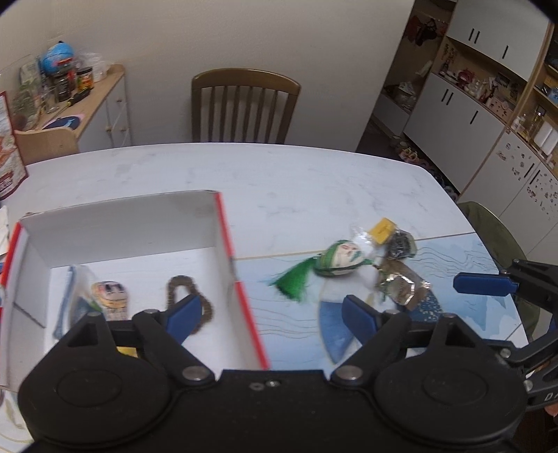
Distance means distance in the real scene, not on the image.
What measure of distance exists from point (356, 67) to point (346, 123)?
0.342 metres

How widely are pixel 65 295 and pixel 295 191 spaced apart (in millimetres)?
414

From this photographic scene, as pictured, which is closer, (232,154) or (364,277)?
(364,277)

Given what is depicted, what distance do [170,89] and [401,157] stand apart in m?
2.198

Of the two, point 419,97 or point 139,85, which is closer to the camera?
point 139,85

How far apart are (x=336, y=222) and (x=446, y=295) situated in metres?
0.257

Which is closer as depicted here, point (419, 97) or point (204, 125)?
point (204, 125)

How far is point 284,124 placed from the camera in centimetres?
107.4

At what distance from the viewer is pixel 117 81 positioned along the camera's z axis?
0.698 m

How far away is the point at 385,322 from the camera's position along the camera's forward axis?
3.94 inches

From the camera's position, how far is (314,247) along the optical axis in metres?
0.410

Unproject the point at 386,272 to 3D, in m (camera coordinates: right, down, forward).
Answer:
(0.170, 0.052, 0.363)

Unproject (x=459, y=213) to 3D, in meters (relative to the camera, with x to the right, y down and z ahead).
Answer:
(0.521, -0.069, 0.593)

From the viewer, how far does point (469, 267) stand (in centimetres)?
46.5

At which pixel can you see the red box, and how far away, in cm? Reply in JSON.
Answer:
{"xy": [241, 299], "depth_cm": 22.1}

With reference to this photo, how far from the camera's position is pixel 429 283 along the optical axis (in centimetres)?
41.2

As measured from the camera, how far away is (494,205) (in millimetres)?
1510

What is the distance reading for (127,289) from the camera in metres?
0.300

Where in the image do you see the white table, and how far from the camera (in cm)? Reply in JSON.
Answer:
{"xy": [279, 181], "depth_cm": 50.0}
